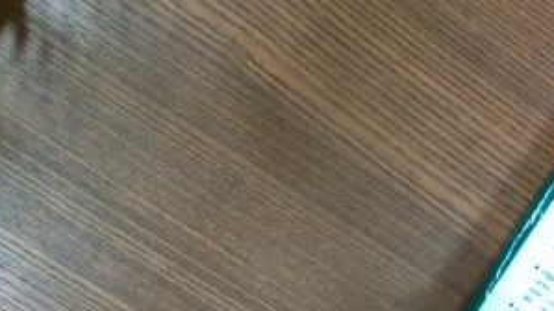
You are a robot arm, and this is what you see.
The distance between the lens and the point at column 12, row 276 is 20.3 cm.
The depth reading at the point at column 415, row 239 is 21.8 cm.
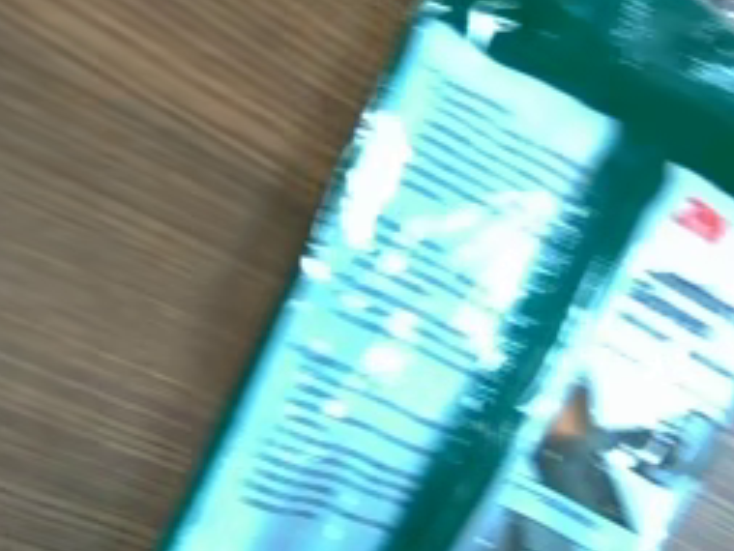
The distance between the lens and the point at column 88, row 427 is 20.5 cm.
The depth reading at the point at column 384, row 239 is 20.9 cm.
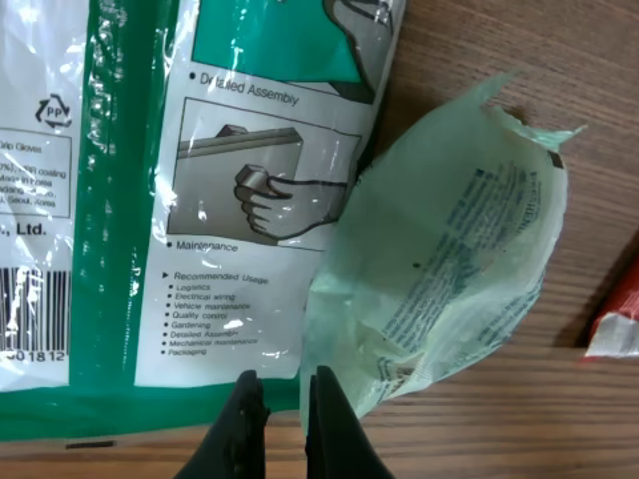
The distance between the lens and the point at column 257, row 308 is 14.0 cm.
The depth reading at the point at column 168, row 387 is 14.6 cm.
